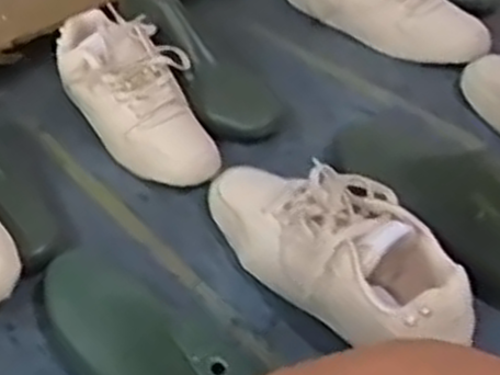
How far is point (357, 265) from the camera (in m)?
0.707
